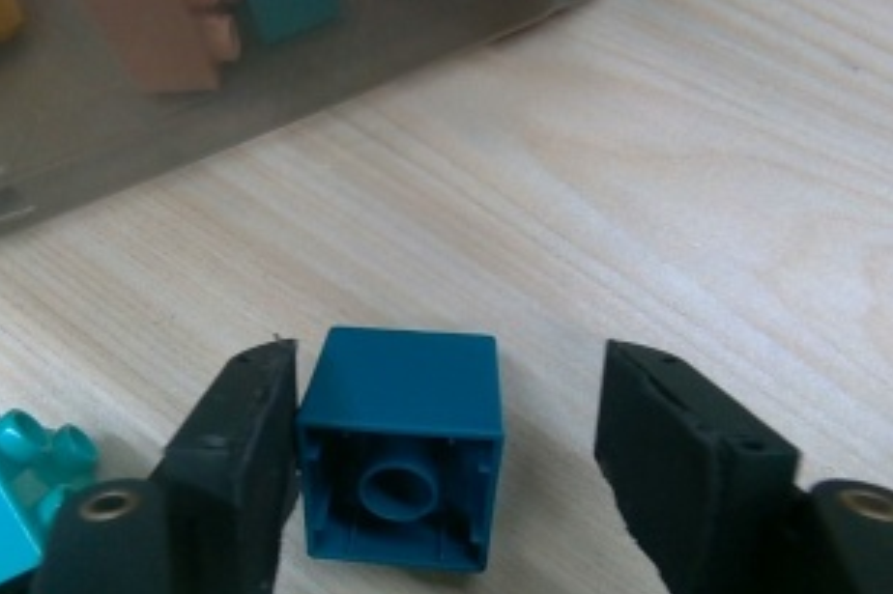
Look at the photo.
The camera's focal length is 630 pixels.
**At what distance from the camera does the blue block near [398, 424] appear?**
It's about 3.3 inches away.

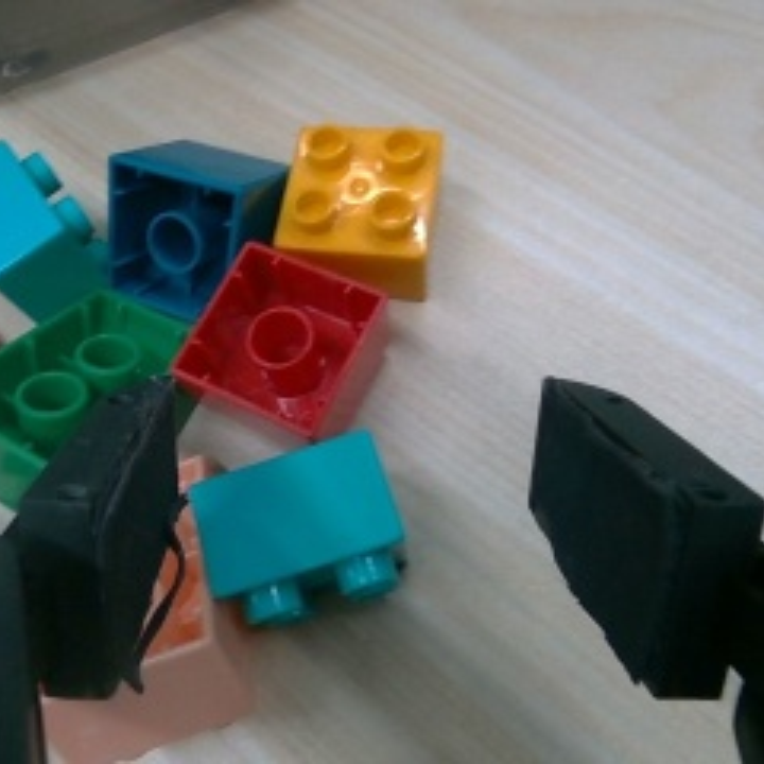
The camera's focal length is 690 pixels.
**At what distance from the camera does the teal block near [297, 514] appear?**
It's about 4.6 inches away.

